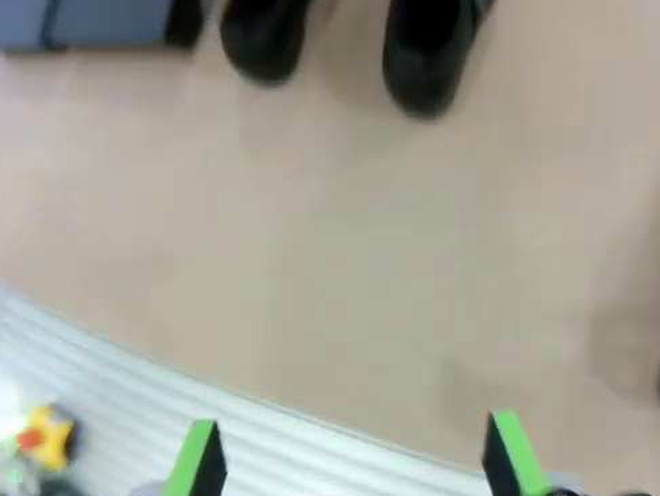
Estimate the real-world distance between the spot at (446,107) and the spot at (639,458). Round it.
0.39 m
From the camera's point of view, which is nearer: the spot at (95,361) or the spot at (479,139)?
the spot at (479,139)
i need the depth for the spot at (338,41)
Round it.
0.49 m
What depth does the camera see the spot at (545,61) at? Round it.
0.43 m
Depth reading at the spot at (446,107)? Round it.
0.45 m
